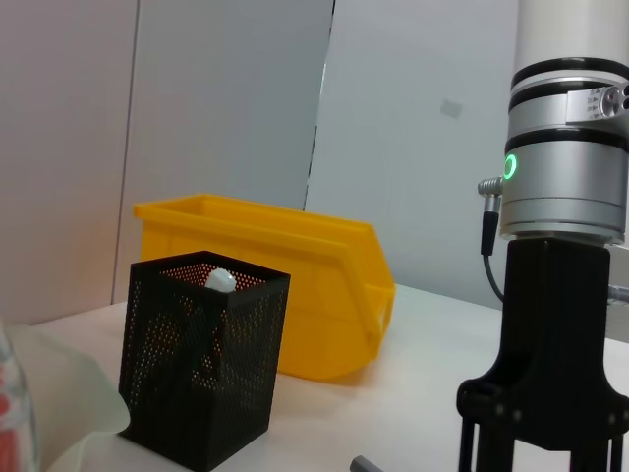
The spot at column 383, row 48 vs the spot at column 428, row 315, which is nearer the lens?
The spot at column 428, row 315.
Do you think the spot at column 562, row 324 or the spot at column 370, row 289 is closer to the camera?
The spot at column 562, row 324.
Camera-wise, the spot at column 157, row 63 or the spot at column 564, row 375, which is closer?
The spot at column 564, row 375.
Does the spot at column 582, row 72 lie beyond 10 centimetres of the camera? Return a boolean.
True
How far is the spot at column 564, row 375 away from the spot at column 562, row 324? No need to be exact.
2 centimetres.
